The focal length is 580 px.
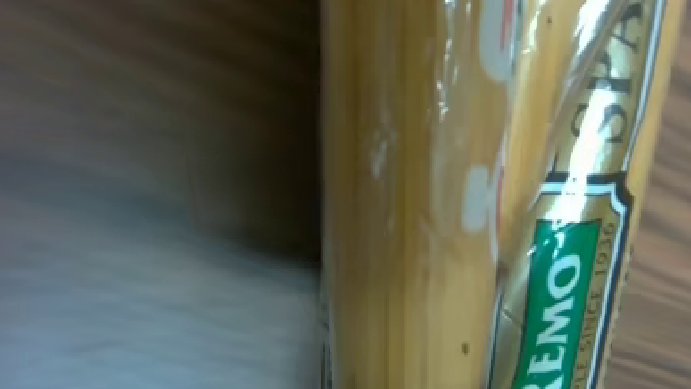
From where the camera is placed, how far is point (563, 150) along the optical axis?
0.102 meters

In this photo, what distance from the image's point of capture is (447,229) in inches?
2.61

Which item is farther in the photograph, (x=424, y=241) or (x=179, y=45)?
(x=179, y=45)

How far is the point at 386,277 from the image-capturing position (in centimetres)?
6.7

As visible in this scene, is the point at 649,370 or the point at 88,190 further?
the point at 649,370

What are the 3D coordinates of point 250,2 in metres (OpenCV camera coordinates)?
(-0.016, -0.034, 0.106)

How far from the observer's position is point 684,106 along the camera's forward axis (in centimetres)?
12.4

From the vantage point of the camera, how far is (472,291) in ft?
0.224

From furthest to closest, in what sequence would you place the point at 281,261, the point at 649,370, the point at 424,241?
1. the point at 649,370
2. the point at 281,261
3. the point at 424,241

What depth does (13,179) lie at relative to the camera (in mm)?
108

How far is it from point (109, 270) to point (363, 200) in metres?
0.068

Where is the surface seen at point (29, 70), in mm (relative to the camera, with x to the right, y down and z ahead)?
(-53, -21, 104)

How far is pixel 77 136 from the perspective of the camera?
108mm

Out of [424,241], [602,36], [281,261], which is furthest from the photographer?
[281,261]

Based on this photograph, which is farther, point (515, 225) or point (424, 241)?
point (515, 225)

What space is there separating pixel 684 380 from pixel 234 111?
0.134 metres

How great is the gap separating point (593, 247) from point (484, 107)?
0.052 m

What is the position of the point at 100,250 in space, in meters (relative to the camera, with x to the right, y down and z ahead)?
(-0.045, 0.011, 0.114)

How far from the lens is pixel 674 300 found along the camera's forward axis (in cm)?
13.7

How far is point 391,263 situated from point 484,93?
0.023 meters

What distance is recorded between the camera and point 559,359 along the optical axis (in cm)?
10.7

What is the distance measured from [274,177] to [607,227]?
65 millimetres
